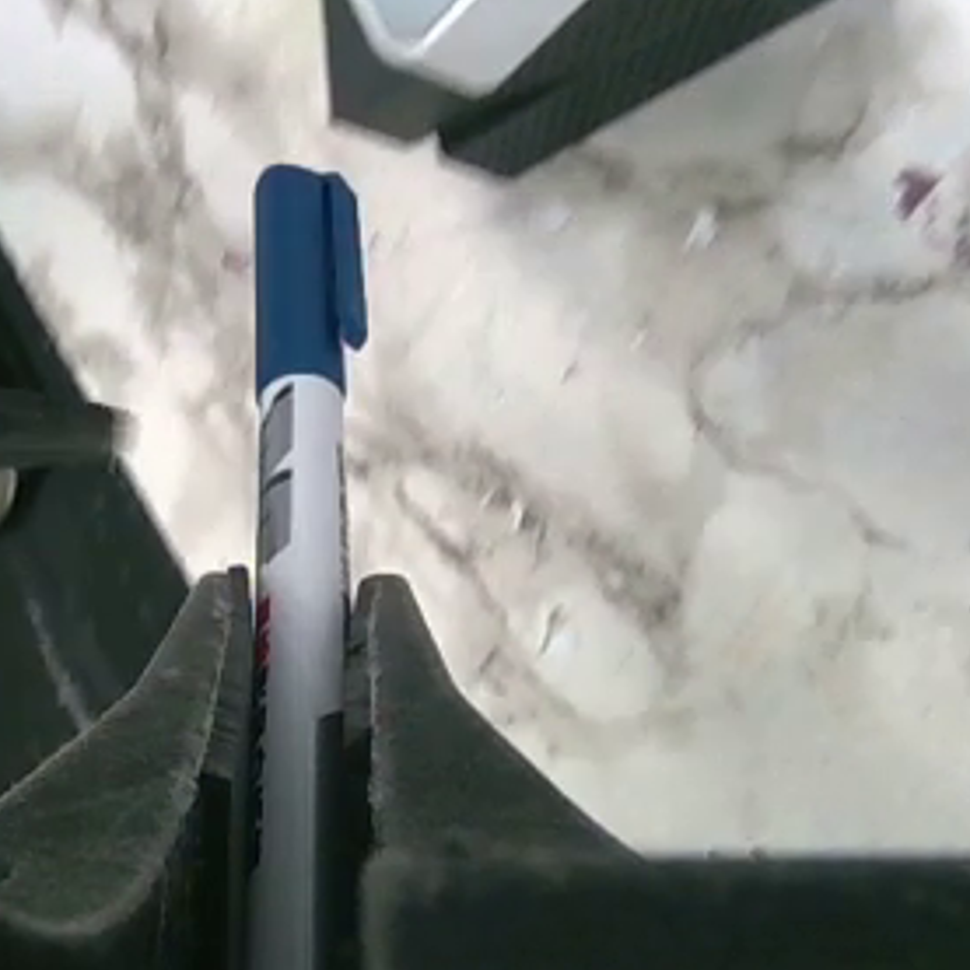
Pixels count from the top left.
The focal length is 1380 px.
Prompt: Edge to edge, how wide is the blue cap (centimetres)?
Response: 1.4 centimetres

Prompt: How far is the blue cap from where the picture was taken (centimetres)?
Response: 18.5 centimetres

